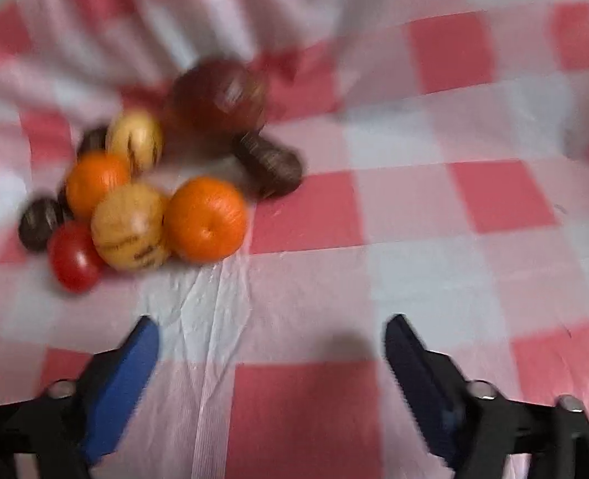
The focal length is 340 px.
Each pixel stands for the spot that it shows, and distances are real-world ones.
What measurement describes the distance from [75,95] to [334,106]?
20.9 cm

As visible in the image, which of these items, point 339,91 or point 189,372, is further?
point 339,91

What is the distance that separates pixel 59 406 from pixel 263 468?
0.076 m

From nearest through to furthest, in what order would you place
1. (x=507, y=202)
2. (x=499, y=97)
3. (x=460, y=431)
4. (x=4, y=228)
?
(x=460, y=431)
(x=507, y=202)
(x=499, y=97)
(x=4, y=228)

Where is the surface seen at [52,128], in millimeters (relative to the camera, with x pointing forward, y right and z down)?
(236, -214, -99)

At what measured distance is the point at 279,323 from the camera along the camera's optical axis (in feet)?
0.469

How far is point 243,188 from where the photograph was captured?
0.665 feet

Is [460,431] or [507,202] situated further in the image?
[507,202]

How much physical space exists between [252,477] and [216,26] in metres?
0.243

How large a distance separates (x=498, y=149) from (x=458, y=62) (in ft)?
0.206

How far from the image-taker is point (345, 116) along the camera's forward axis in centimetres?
22.4

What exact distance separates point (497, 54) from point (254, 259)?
8.12 inches

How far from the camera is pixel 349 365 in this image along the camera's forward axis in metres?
0.126

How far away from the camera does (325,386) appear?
0.401 ft

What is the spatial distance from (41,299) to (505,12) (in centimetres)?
35.8

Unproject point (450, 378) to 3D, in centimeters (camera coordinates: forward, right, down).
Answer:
(7.8, 4.1, 3.6)

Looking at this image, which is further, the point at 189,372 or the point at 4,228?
the point at 4,228

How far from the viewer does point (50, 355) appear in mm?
145

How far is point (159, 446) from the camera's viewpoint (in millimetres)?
112

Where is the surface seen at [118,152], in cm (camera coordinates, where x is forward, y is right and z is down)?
(19.8, -11.5, -5.7)

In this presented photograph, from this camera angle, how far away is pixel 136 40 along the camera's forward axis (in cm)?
18.9

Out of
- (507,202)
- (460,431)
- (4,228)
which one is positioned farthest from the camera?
(4,228)

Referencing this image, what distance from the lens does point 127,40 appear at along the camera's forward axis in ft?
0.617
